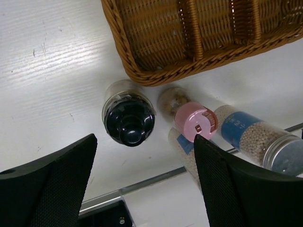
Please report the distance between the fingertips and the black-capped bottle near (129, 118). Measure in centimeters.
Approximately 4.7 centimeters

